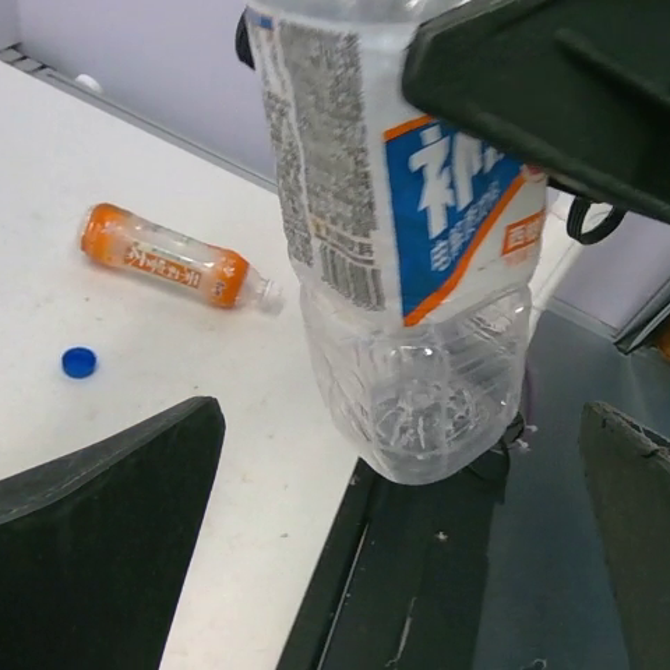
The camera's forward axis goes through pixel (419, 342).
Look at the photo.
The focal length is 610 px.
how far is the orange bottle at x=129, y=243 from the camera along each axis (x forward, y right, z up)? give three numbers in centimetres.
[65.3, -31.5, 10.8]
